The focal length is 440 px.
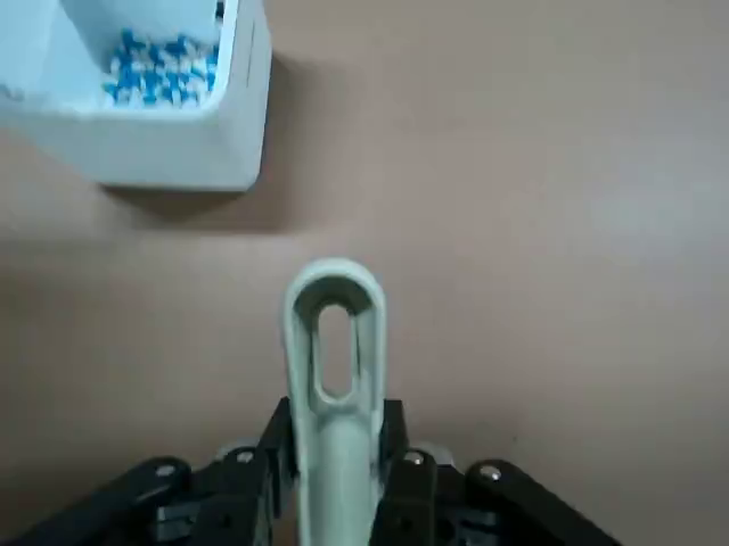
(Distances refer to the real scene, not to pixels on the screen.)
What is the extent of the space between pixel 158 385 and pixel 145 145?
17.1 cm

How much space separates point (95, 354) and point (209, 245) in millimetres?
116

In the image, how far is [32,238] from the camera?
34.2cm

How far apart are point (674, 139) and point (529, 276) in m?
0.184

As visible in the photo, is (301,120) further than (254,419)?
Yes

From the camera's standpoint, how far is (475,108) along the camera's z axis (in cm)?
37.7

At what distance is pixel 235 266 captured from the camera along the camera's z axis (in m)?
0.343

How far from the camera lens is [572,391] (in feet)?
1.091

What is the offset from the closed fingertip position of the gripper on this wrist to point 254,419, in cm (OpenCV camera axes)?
(-7.3, 5.2, 16.6)

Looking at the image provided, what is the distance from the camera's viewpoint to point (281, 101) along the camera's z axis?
37.2 cm

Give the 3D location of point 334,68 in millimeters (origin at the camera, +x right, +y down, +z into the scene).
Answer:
(-28, -182, 380)

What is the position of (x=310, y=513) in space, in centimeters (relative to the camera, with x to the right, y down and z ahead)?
(-1.9, 8.1, 15.2)

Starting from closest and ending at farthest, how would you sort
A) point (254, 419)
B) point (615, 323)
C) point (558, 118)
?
point (254, 419)
point (615, 323)
point (558, 118)

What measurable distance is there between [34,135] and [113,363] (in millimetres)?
162

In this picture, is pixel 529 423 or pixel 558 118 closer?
pixel 529 423

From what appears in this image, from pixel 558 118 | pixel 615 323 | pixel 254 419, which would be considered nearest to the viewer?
pixel 254 419

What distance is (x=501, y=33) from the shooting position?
1.288 ft

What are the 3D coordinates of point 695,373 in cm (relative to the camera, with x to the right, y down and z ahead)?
(25.4, 7.3, 33.8)

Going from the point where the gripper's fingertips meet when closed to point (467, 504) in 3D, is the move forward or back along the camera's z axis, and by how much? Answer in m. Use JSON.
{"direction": "back", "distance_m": 0.058}

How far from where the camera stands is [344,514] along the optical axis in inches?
5.95

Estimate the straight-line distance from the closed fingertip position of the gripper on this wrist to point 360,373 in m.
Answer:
0.019

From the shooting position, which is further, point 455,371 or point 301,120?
point 301,120

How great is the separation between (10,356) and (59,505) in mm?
114

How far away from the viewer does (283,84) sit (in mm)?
376

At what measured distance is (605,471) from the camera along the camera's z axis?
1.056ft

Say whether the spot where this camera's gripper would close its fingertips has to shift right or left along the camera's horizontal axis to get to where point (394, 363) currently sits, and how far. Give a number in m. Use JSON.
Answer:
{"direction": "right", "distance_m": 0.029}

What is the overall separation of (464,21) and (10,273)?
0.431m
